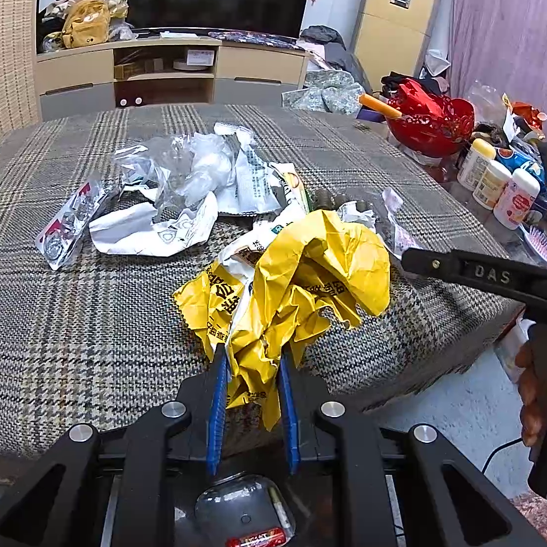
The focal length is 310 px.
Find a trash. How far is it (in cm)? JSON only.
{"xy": [128, 232], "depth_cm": 21.0}
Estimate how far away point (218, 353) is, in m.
0.11
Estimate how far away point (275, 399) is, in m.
0.12
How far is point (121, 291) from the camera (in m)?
0.20
